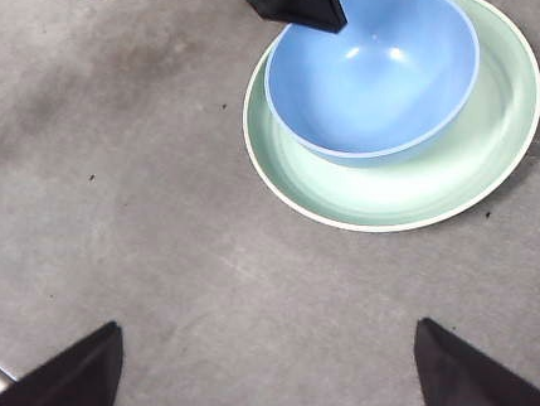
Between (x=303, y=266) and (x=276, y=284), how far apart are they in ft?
0.073

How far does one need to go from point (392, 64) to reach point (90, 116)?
0.841 feet

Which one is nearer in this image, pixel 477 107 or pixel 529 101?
pixel 529 101

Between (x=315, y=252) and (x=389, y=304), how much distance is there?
0.198 ft

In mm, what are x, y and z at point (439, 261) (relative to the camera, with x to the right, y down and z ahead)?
(108, 37, 363)

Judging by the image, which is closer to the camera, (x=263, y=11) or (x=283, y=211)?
(x=263, y=11)

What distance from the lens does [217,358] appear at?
1.227 ft

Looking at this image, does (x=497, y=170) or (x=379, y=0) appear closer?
(x=497, y=170)

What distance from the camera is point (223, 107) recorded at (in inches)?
17.99

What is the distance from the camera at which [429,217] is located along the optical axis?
0.355 m

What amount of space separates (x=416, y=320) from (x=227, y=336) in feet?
0.403

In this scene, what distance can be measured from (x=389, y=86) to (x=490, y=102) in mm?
72

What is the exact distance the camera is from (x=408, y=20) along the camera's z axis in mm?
404

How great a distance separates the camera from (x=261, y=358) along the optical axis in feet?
1.202

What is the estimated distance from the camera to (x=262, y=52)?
1.543 ft

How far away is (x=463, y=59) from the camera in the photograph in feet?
1.222

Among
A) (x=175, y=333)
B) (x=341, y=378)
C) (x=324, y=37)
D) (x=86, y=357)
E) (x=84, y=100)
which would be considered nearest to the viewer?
(x=86, y=357)

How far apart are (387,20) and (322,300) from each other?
20.7cm

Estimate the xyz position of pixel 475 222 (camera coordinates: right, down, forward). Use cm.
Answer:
(13.3, 1.3, 36.8)

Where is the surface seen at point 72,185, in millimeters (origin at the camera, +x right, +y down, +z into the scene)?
(-161, -14, 464)

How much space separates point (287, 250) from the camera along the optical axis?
0.393m

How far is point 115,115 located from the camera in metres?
0.483

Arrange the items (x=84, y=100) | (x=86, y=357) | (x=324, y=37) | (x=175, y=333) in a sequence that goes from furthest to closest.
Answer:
(x=84, y=100) → (x=324, y=37) → (x=175, y=333) → (x=86, y=357)
